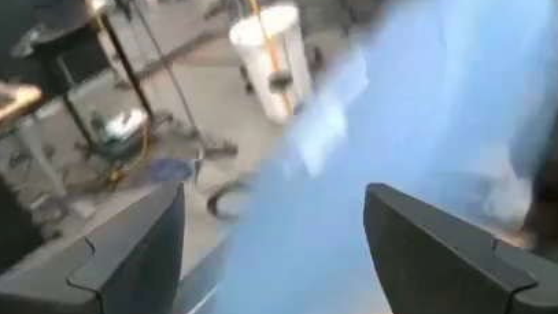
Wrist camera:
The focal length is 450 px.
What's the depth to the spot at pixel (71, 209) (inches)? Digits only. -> 112.6
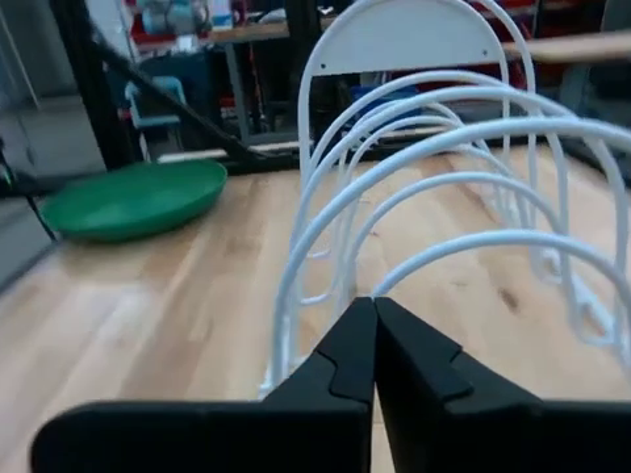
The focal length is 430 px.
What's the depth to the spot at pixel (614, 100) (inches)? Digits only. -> 92.3
